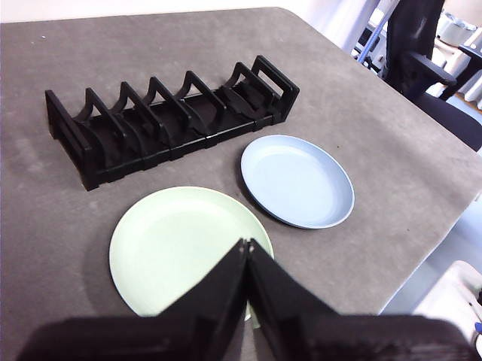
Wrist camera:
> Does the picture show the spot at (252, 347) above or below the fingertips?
The spot at (252, 347) appears below the fingertips in the picture.
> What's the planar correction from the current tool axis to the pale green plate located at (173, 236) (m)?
It's 0.096 m left and 0.153 m down.
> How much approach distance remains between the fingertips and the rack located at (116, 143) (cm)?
Around 36.2 cm forward.
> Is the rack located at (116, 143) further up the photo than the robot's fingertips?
Yes.
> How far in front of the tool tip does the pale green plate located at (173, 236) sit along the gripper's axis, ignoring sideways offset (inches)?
Roughly 10.9 in ahead of the tips.
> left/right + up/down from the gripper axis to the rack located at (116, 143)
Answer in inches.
Go 7.3 in left and 1.9 in down.
